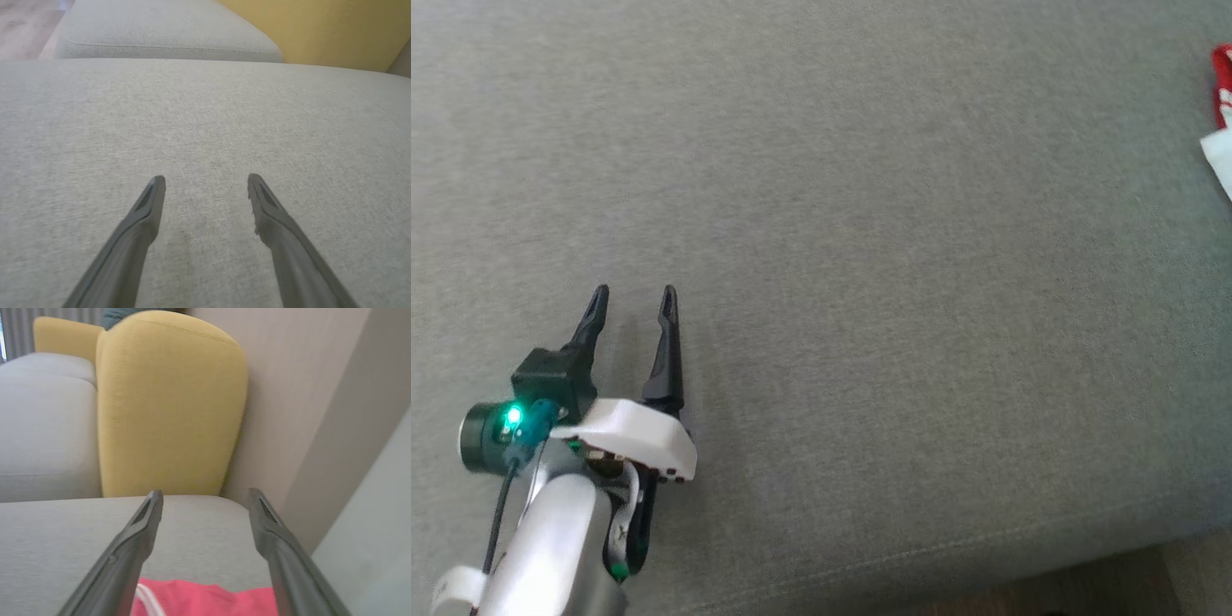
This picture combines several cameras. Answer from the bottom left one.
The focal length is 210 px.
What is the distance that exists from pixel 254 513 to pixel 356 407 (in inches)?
14.61

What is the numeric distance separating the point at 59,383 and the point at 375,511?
4.354 feet

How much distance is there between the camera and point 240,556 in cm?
29.4

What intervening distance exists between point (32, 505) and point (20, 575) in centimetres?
13.2

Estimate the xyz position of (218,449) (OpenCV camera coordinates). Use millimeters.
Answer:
(30, -29, 494)

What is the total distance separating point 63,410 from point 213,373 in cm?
58.0

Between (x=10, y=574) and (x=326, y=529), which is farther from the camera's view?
(x=326, y=529)

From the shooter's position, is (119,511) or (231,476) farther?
(231,476)

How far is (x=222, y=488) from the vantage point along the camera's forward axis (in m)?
0.602

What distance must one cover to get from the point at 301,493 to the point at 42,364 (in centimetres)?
178.9

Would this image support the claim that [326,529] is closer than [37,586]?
No

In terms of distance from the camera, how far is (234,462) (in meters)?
0.555

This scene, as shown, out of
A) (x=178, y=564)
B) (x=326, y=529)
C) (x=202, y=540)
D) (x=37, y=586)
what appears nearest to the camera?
(x=37, y=586)

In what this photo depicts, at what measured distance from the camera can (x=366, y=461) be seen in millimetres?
456

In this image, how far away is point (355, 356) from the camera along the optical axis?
12.16 inches

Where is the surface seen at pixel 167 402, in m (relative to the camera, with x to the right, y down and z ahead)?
(-0.071, -0.110, 0.401)

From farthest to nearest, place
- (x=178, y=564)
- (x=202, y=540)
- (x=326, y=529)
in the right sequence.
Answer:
(x=326, y=529) > (x=202, y=540) > (x=178, y=564)

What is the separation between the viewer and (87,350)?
2185 mm

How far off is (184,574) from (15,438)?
0.521 m

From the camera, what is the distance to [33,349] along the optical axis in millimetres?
2717

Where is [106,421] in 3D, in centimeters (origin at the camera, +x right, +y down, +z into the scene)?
(-19.4, -7.8, 41.8)

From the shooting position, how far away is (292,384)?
40.0 cm

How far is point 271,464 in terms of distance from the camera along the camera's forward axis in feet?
1.463
